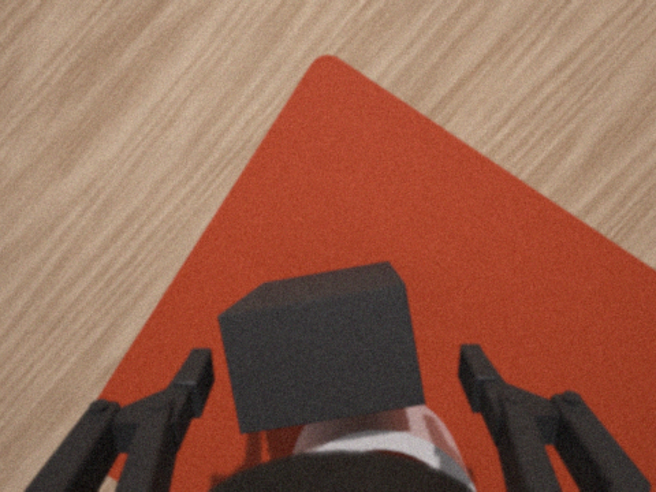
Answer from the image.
- Depth estimate for the spot at (168, 331), please. No need to be exact.
- ~26 centimeters
- At what distance from the camera does the box at (321, 349) appear? No need to be exact.
- ~17 centimeters
- How far would I have to move to get from the spot at (645, 422) to the box at (321, 349) in a straight line? No need to be exact.
- ~20 centimeters
